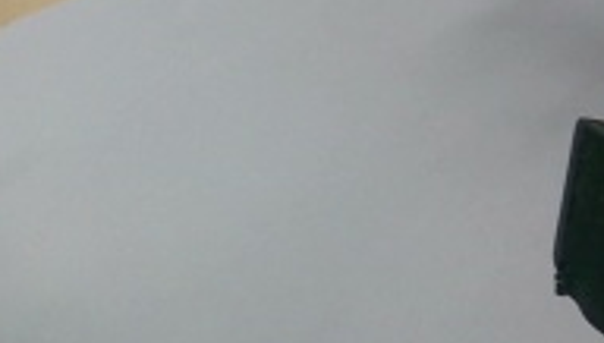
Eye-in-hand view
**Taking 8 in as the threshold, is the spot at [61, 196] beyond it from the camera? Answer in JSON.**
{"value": true}

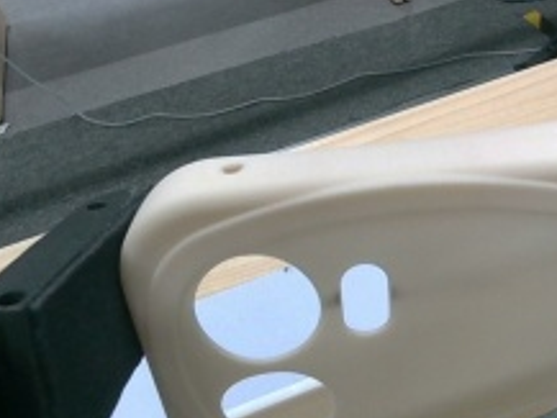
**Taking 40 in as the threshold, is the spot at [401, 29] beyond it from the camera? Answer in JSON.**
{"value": true}

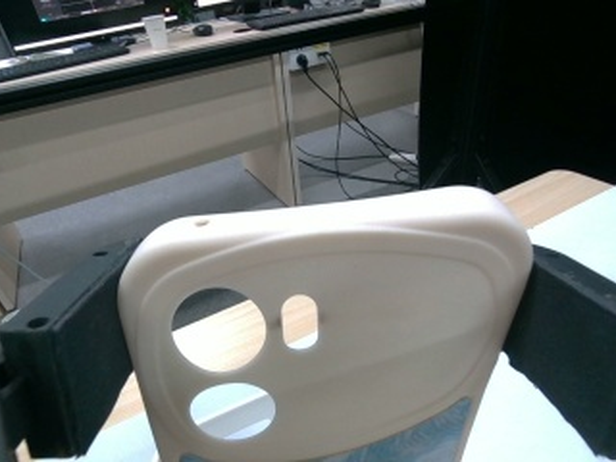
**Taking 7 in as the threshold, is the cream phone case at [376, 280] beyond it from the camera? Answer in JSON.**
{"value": false}

